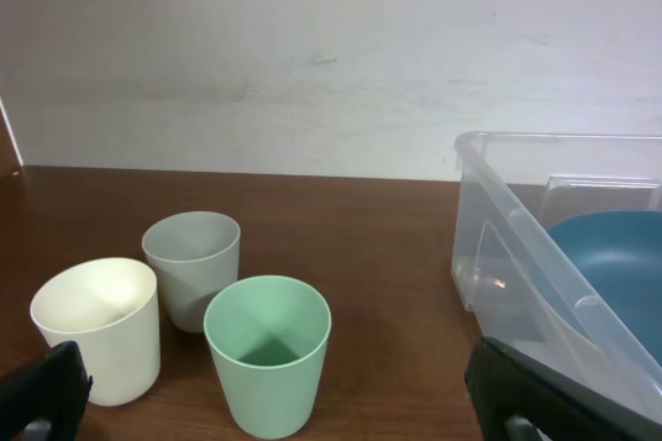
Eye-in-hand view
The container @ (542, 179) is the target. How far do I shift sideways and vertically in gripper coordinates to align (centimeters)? 24.4 cm to the right, 5.7 cm down
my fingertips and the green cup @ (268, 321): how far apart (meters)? 0.196 m
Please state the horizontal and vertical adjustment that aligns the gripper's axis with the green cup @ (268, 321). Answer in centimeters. 0.9 cm to the left, 12.0 cm down
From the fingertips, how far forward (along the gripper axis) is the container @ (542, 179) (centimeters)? 28.0 cm
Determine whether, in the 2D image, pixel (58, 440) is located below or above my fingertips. below
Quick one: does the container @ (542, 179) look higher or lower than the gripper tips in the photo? higher
